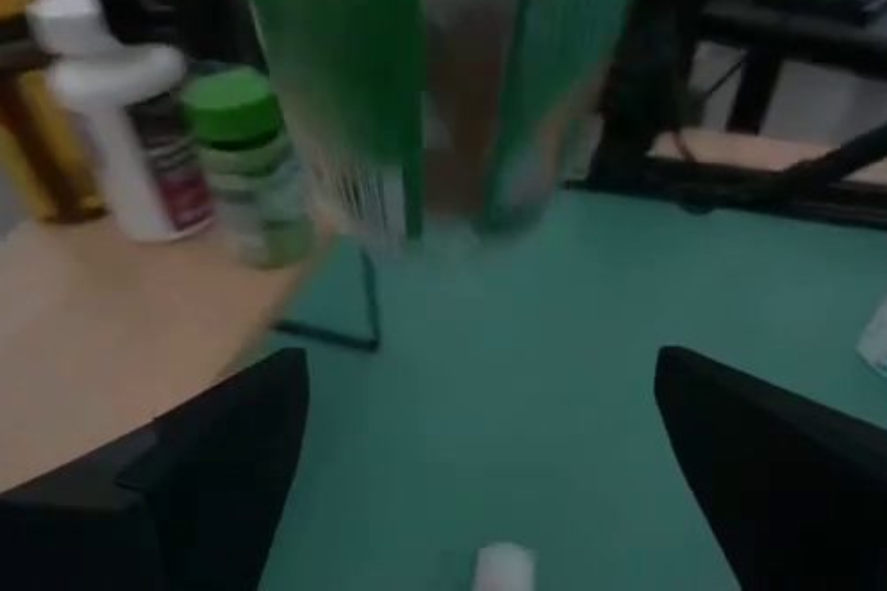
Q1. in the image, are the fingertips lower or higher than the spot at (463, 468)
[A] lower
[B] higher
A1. B

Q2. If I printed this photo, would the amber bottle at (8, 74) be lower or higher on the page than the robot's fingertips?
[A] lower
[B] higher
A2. B

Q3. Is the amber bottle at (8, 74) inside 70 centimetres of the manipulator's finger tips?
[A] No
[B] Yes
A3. B

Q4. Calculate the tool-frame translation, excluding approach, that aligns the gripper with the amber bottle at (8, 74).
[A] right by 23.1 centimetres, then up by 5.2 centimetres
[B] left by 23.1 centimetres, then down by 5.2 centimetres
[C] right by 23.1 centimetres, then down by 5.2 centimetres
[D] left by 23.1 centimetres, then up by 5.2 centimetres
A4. D

